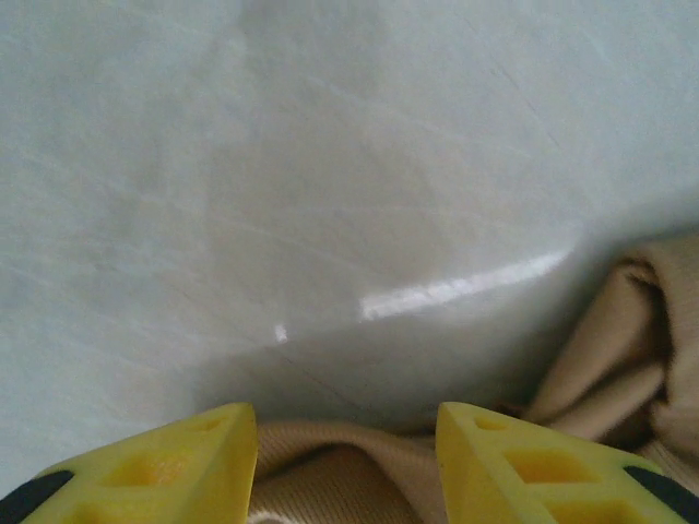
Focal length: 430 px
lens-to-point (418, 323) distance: 4.8 in
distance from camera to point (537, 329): 4.9 in
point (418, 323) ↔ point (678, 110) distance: 3.2 in
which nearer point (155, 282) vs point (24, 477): point (155, 282)
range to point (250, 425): 3.4 in
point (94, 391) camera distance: 4.9 in
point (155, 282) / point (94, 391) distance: 1.7 in
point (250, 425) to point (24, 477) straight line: 4.1 in
